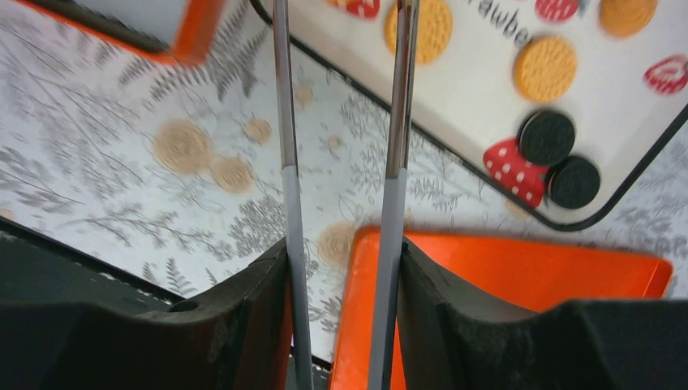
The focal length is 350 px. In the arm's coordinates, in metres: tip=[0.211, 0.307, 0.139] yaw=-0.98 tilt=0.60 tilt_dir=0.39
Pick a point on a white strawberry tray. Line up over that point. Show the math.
White strawberry tray: at (624, 101)
Going straight down, the gripper lands at: (324, 173)
Offset right in the picture: about 0.253 m
Offset up in the picture: about 0.053 m
Picture right, in the arm's axes = (cos(yaw), sin(yaw)) = (cos(-0.98), sin(-0.98)) = (0.557, -0.830)
Picture up, in the arm's axes = (-sin(yaw), cos(yaw)) = (0.830, 0.557)
Move = offset right * picture right + offset up * picture up = 0.253 * (0.557, -0.830) + 0.053 * (0.830, 0.557) = (0.185, -0.180) m
Goal = tip + move = (0.211, 0.307) + (0.185, -0.180) = (0.396, 0.127) m
Distance to move = sqrt(0.185^2 + (-0.180)^2) = 0.258 m
Lined up before the move (within 0.02 m)? 0.258 >= 0.02, so no
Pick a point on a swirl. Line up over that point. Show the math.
Swirl: at (182, 148)
Going straight down, the gripper lands at: (324, 173)
Offset right in the picture: about -0.105 m
Offset up in the picture: about 0.023 m
Picture right, in the arm's axes = (cos(yaw), sin(yaw)) = (cos(-0.98), sin(-0.98)) = (0.557, -0.830)
Picture up, in the arm's axes = (-sin(yaw), cos(yaw)) = (0.830, 0.557)
Move = offset right * picture right + offset up * picture up = -0.105 * (0.557, -0.830) + 0.023 * (0.830, 0.557) = (-0.039, 0.100) m
Goal = tip + move = (0.211, 0.307) + (-0.039, 0.100) = (0.172, 0.407) m
Distance to move = sqrt((-0.039)^2 + 0.100^2) = 0.107 m
Lined up before the move (within 0.02 m)? 0.107 >= 0.02, so no
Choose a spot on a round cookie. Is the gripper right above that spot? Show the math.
Round cookie: at (545, 65)
Going straight down, the gripper lands at: (324, 173)
Offset right in the picture: about 0.169 m
Offset up in the picture: about 0.081 m
Picture right, in the arm's axes = (cos(yaw), sin(yaw)) = (cos(-0.98), sin(-0.98)) = (0.557, -0.830)
Picture up, in the arm's axes = (-sin(yaw), cos(yaw)) = (0.830, 0.557)
Move = offset right * picture right + offset up * picture up = 0.169 * (0.557, -0.830) + 0.081 * (0.830, 0.557) = (0.161, -0.095) m
Goal = tip + move = (0.211, 0.307) + (0.161, -0.095) = (0.372, 0.212) m
Distance to move = sqrt(0.161^2 + (-0.095)^2) = 0.187 m
Lined up (within 0.02 m)? 0.187 >= 0.02, so no
